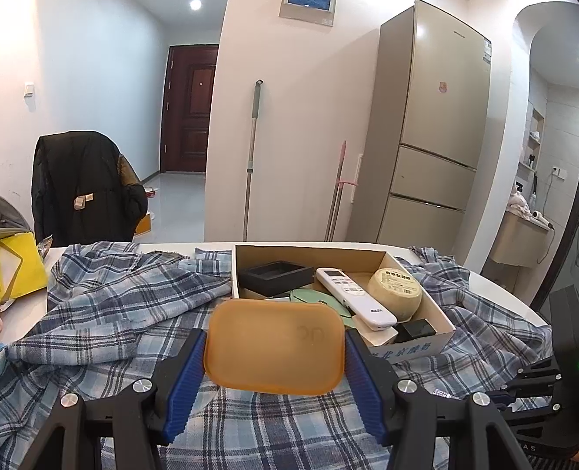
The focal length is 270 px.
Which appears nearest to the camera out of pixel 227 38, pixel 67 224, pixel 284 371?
pixel 284 371

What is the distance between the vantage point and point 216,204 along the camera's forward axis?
163.9 centimetres

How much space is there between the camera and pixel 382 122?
132.0cm

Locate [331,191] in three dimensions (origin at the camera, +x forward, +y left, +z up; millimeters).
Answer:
(1689, -272, 279)

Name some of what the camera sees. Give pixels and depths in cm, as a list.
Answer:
- orange translucent tray [274, 346]: 10.5 cm
- black jacket [82, 183]: 98.8 cm
- cardboard box [423, 350]: 24.6 cm

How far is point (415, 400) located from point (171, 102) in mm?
4534

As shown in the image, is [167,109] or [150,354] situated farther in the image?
[167,109]

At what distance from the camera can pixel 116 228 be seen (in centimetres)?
113.5

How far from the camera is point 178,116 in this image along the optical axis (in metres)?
3.669

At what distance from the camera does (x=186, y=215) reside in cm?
249.7

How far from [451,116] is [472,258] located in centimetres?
98.3

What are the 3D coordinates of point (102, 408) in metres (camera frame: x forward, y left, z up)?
(0.054, 0.058, -0.052)

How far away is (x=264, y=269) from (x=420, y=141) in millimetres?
1138

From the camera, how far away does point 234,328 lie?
0.108 m

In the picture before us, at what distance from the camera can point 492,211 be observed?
1390 millimetres

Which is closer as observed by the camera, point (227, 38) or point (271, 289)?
point (271, 289)

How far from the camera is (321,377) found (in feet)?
0.330

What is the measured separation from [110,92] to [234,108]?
173.9 centimetres
